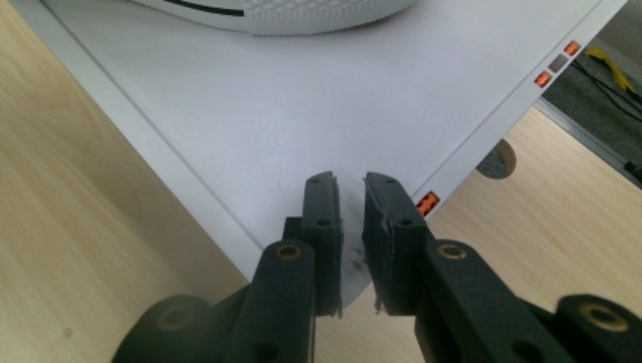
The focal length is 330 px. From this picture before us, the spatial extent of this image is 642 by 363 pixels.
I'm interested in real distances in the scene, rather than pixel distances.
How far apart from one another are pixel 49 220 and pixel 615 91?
1.846 meters

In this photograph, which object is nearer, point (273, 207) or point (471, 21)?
point (273, 207)

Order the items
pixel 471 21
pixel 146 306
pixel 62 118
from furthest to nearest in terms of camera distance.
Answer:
pixel 62 118 → pixel 146 306 → pixel 471 21

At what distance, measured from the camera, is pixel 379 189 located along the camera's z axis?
0.286 ft

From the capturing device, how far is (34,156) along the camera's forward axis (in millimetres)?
280

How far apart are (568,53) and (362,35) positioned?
0.086 m

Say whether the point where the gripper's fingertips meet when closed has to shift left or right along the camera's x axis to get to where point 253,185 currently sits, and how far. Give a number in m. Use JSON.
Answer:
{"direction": "left", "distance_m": 0.028}

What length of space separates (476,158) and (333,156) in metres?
0.044

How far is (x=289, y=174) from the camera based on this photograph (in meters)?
0.096

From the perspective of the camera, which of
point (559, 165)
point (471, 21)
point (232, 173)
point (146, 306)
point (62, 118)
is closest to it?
point (232, 173)

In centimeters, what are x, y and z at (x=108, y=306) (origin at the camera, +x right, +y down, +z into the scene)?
(-16.1, 9.4, 24.8)

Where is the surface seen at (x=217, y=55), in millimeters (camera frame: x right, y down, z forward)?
(-37, -46, 117)

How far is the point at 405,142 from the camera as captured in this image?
4.08 inches

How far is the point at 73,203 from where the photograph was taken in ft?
0.887

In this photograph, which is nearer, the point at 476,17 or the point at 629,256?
the point at 476,17

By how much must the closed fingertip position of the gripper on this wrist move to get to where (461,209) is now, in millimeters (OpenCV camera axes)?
(121, 17, 190)

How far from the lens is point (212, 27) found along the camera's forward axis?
12.5 cm

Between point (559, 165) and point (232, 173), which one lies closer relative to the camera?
point (232, 173)

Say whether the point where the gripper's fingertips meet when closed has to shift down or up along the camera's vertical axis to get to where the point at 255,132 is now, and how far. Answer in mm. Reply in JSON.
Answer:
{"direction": "up", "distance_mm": 24}

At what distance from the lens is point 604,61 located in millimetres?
1387

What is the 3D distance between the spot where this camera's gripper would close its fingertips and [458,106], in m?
0.052

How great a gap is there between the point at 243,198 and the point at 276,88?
43 mm

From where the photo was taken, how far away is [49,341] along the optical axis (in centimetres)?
23.7

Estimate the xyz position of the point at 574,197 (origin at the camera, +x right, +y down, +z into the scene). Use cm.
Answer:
(24.9, 1.5, 31.9)

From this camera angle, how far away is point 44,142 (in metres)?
0.285

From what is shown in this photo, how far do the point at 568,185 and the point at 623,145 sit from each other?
4.362ft

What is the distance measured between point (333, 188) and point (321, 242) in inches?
0.75
